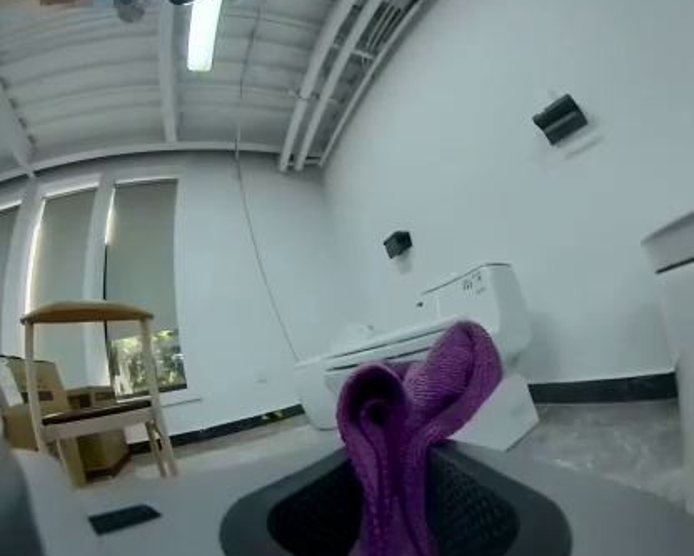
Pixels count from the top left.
<question>Let me know the depth of the surface at column 379, row 313.</question>
<answer>about 6.3ft</answer>
<question>depth of the surface at column 236, row 313</question>
<answer>about 7.0ft</answer>
<question>hey which is further back, the surface at column 509, row 211 or the surface at column 226, row 379</question>
<answer>the surface at column 226, row 379</answer>
<question>depth of the surface at column 556, row 336</question>
<answer>about 2.4ft</answer>
<question>Compare the surface at column 269, row 398 with the surface at column 578, row 161: which one is closer to the camera?</question>
<answer>the surface at column 578, row 161</answer>
<question>how far between the surface at column 556, row 336 and the surface at column 226, row 379</question>
<answer>about 7.3ft</answer>
